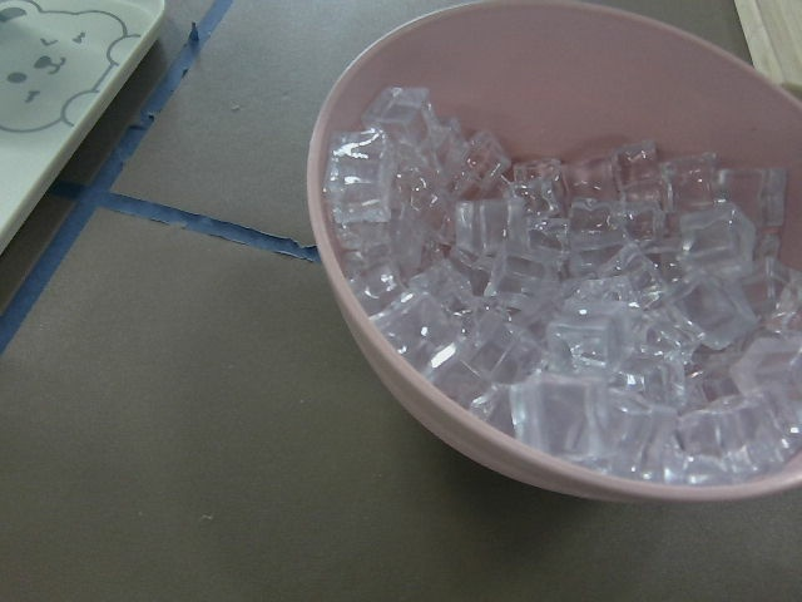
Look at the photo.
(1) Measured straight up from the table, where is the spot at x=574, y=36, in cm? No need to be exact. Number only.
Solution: 9
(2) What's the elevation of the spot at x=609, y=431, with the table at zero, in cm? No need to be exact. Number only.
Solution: 8
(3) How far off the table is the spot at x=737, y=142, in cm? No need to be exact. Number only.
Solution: 7
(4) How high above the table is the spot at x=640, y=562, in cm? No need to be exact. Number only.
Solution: 0
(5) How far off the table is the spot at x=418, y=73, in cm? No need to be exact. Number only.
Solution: 8
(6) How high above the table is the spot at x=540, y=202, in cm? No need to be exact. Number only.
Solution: 5
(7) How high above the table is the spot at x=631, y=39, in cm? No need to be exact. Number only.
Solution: 9
